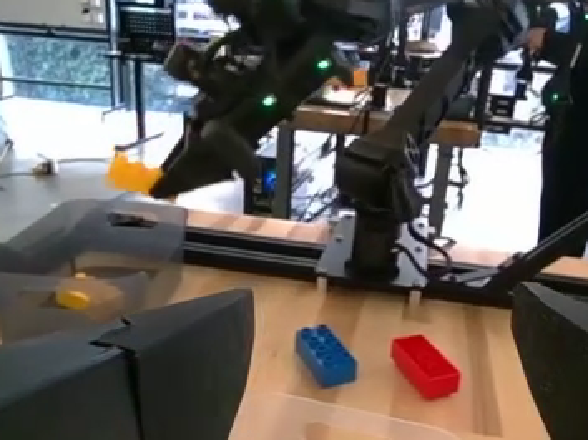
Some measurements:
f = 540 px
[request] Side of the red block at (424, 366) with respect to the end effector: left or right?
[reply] Right.
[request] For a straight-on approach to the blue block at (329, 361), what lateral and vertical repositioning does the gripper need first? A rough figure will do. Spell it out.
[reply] One centimetre to the left / twenty-two centimetres down.
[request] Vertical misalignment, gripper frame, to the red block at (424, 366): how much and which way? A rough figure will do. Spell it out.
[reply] Twenty-three centimetres down.
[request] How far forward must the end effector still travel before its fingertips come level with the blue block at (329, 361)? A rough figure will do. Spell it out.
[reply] Thirty centimetres.
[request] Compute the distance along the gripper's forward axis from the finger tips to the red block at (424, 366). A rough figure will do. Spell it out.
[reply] Thirty centimetres.
